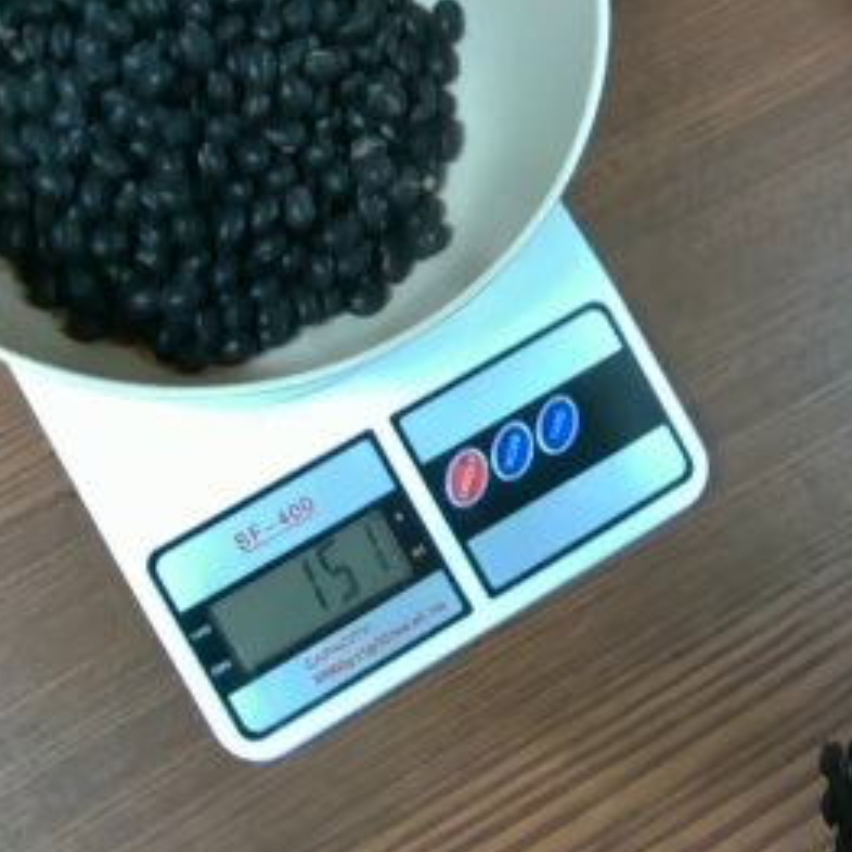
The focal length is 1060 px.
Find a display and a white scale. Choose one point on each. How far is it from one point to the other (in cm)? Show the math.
Display: pixel (304, 596), depth ≈ 27.4 cm
White scale: pixel (339, 525), depth ≈ 27.6 cm
Gap across the image ≈ 2.0 cm
Depth gap = 27.6 - 27.4 = 0.2 cm
Distance = √(gap across the image² + depth gap²) = √(2.0² + 0.2²) = 2.0 cm
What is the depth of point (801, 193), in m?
0.32
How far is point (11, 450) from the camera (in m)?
0.29
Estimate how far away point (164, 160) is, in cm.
24.5
